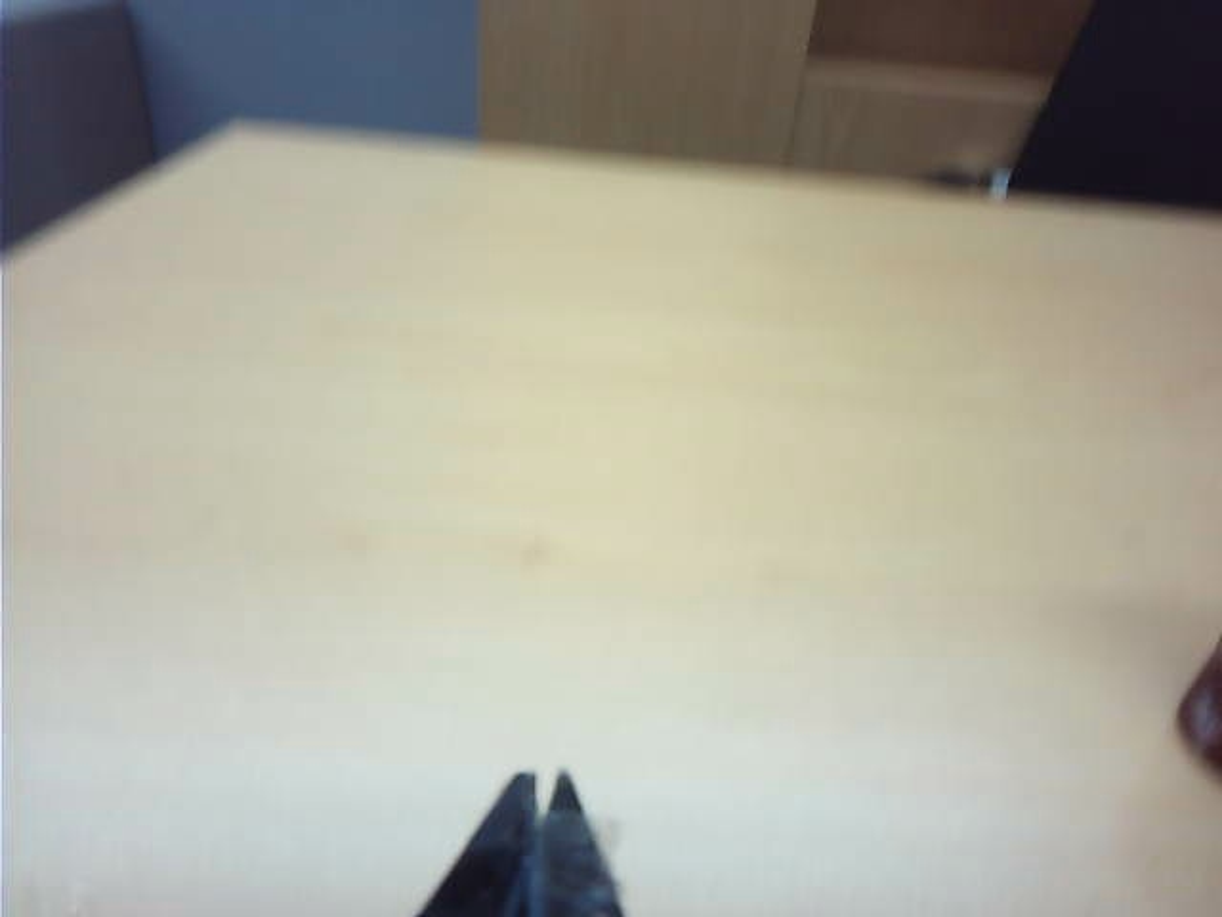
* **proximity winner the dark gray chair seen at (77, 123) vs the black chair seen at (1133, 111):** the black chair
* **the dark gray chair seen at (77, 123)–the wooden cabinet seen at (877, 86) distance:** 152.2 centimeters
